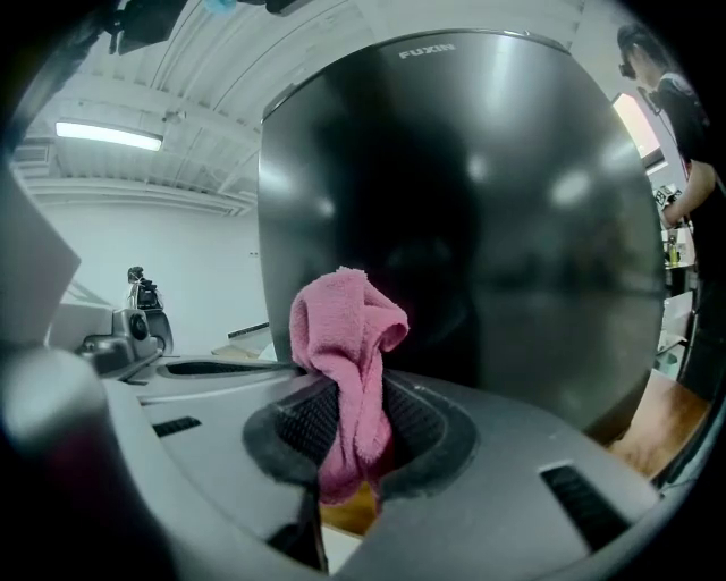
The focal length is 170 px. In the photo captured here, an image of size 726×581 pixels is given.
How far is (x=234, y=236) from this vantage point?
2.769 m

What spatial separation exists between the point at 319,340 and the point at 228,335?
11.355 feet

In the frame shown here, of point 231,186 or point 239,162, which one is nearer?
point 239,162

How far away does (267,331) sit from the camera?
9.822ft

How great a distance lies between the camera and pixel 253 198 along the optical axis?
8.034ft

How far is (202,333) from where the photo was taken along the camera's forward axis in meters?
2.134

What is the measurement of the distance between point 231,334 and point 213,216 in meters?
2.151

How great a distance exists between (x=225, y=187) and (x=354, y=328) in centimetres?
309.9

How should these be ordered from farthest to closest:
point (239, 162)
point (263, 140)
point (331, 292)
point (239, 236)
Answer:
point (239, 236) → point (239, 162) → point (263, 140) → point (331, 292)

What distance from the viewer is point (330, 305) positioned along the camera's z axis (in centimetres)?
9.6

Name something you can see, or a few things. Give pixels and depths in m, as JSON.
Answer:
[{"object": "cloth", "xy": [342, 329], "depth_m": 0.092}]

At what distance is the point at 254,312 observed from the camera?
10.144 ft

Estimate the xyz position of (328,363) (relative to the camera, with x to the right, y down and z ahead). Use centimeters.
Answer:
(-1.8, 4.3, 9.2)

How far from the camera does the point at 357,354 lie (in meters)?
0.093

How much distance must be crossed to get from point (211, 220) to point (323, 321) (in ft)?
11.970

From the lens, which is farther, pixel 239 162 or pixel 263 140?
pixel 239 162

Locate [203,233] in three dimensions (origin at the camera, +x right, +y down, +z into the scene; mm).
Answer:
(-2655, -930, 2237)

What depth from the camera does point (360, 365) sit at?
0.308 ft
